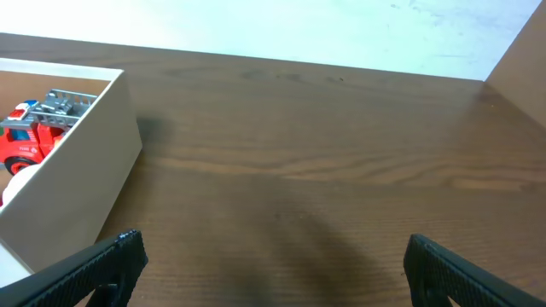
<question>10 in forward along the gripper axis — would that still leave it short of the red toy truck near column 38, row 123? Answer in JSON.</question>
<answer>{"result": false}</answer>
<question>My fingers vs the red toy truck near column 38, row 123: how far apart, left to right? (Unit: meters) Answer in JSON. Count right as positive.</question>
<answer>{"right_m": -0.21}</answer>
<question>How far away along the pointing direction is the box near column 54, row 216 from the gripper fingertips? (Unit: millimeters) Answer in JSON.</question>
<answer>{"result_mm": 79}</answer>
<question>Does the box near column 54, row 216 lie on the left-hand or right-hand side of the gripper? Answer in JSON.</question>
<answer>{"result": "left"}</answer>
